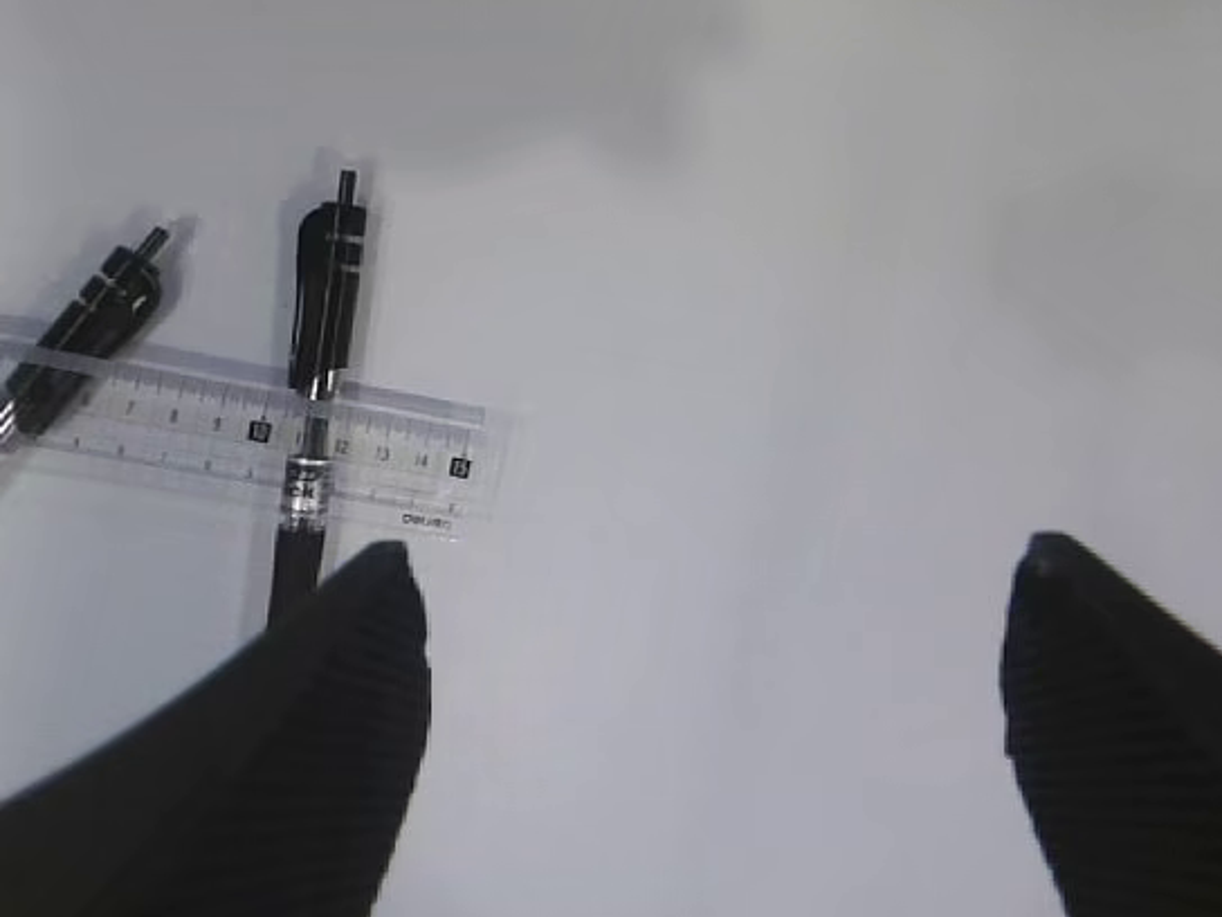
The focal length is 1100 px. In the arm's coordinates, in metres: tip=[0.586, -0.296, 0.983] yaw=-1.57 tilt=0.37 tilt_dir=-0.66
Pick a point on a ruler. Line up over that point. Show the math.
Ruler: at (167, 419)
Going straight down, the gripper lands at: (539, 339)
Offset right in the picture ≈ -0.093 m
Offset up in the picture ≈ -0.016 m
Picture right, in the arm's axes = (cos(yaw), sin(yaw)) = (cos(-1.57), sin(-1.57)) = (0.001, -1.000)
Picture up, in the arm's axes = (-sin(yaw), cos(yaw)) = (1.000, 0.001)
Move = offset right · picture right + offset up · picture up = -0.093 · (0.001, -1.000) + (-0.016) · (1.000, 0.001) = (-0.016, 0.093) m
New position = tip + move = (0.586, -0.296) + (-0.016, 0.093) = (0.570, -0.203) m
Length of the move = √((-0.016)² + 0.093²) = 0.094 m
Already lined up (within 0.02 m)? 0.094 ≥ 0.02, so no
